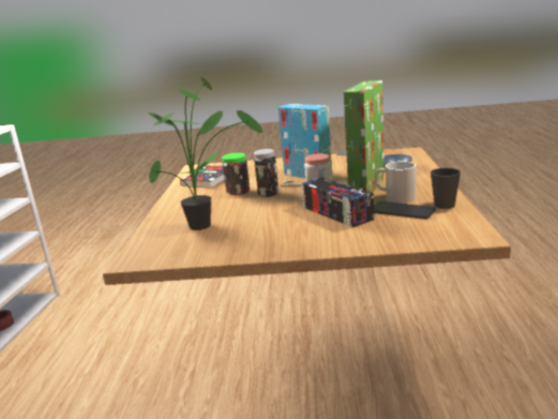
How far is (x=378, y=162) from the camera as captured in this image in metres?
1.516

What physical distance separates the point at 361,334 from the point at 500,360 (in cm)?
50.1

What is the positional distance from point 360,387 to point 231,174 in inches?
32.58

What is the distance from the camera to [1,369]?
201.6 centimetres

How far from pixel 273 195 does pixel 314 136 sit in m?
0.227

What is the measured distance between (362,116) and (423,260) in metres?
0.442

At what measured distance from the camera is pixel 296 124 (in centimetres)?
162.5

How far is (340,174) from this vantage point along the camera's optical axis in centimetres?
168.3

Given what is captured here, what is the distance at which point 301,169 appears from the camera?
65.75 inches

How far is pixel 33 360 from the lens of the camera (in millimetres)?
2050

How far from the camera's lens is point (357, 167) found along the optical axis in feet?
4.634

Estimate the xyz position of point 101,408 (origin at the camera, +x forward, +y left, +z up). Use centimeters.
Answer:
(174.7, 59.6, -66.8)

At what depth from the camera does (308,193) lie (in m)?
1.376

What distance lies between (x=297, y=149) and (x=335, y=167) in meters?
0.176

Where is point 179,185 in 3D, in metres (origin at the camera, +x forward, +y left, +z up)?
(1.724, 0.328, 0.078)

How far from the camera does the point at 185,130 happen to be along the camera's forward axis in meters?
1.277

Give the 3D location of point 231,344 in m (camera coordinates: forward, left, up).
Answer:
(2.022, 0.183, -0.525)

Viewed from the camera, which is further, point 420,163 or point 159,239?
point 420,163

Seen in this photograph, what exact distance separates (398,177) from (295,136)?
0.415m
